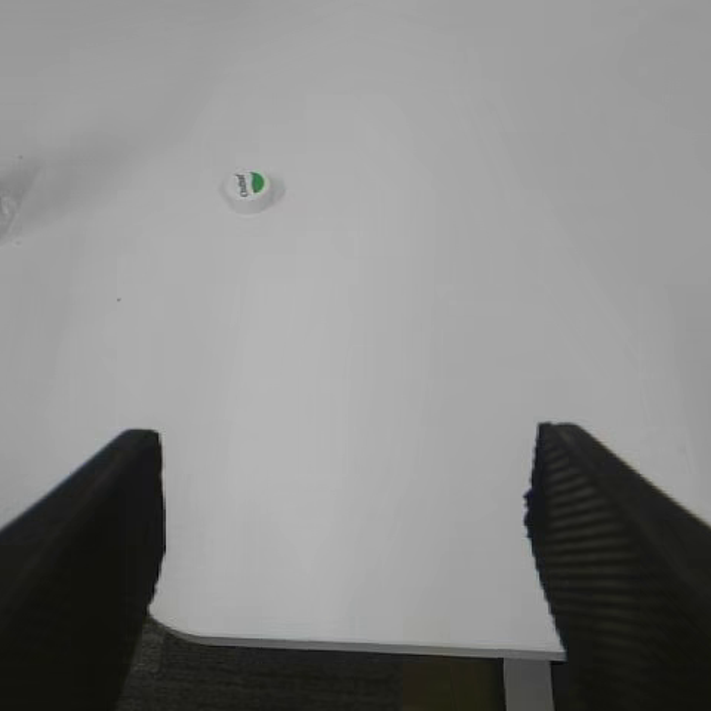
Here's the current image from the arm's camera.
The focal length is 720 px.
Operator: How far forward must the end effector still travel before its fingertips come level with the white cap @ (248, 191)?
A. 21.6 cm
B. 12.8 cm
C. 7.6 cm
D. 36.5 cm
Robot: D. 36.5 cm
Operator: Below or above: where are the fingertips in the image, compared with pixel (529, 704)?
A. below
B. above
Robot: B. above
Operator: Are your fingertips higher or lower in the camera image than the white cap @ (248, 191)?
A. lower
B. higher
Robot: A. lower
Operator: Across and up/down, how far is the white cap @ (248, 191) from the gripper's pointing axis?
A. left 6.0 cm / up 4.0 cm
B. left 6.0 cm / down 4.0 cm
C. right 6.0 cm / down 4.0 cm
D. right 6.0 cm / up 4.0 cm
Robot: B. left 6.0 cm / down 4.0 cm
